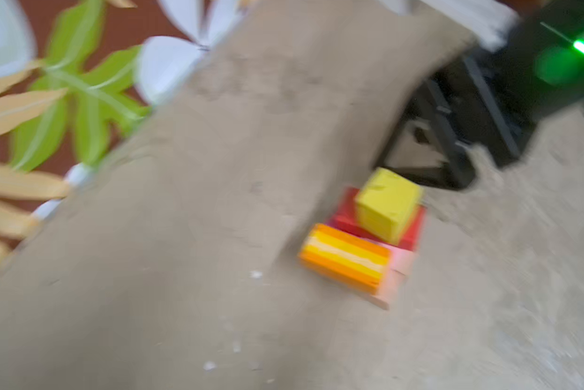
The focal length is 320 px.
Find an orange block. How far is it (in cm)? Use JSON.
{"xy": [345, 257], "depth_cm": 21.3}
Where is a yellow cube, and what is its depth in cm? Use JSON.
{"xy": [389, 197], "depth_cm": 19.6}
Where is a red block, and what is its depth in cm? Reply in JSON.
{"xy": [342, 220], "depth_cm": 22.6}
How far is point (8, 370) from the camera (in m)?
0.247
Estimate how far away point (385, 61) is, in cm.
38.0
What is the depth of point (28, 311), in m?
0.270
